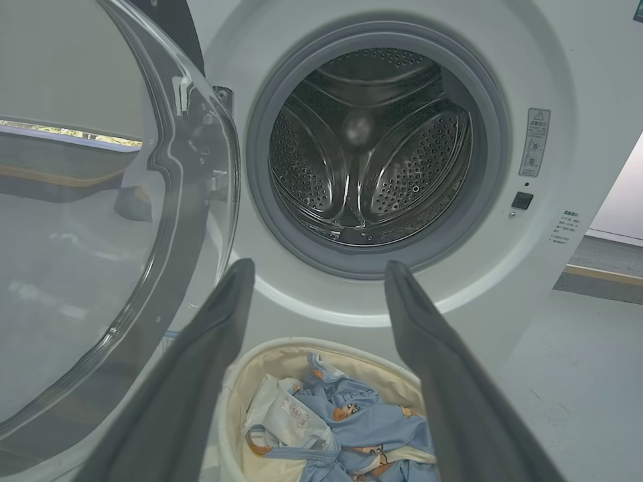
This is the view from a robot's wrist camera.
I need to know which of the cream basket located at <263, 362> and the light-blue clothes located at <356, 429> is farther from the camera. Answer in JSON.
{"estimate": "cream basket"}
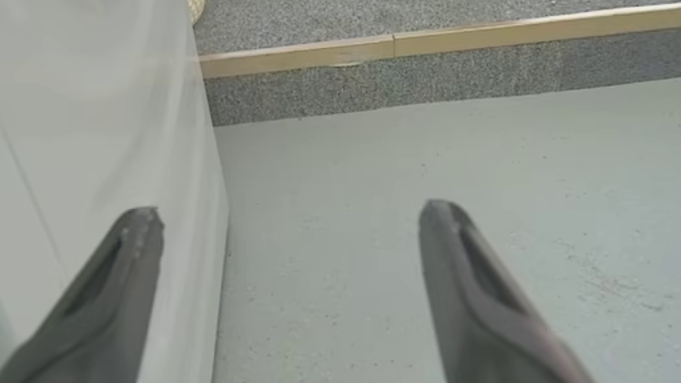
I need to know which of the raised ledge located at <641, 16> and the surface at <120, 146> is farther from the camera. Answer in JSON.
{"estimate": "raised ledge located at <641, 16>"}
